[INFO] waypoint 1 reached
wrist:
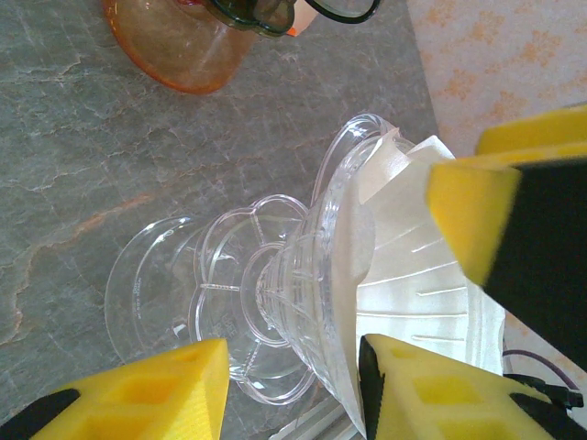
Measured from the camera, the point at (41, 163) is 202mm away.
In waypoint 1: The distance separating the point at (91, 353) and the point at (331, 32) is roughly 422mm.
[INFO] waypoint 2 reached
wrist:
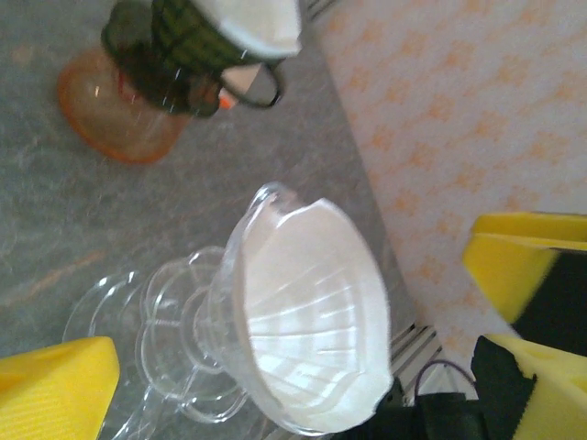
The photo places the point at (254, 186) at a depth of 438mm.
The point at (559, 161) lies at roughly 571mm from the camera.
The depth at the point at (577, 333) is 132mm.
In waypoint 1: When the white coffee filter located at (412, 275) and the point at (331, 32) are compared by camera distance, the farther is the point at (331, 32).
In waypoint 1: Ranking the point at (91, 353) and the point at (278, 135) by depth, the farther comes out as the point at (278, 135).
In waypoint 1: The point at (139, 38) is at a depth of 246mm.
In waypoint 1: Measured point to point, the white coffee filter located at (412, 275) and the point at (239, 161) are 185mm apart.
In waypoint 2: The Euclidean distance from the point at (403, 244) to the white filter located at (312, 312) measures 571mm.
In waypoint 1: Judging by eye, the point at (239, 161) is 301mm from the camera.
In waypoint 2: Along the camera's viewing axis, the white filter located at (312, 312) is 205mm out.
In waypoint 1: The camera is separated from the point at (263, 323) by 284mm.
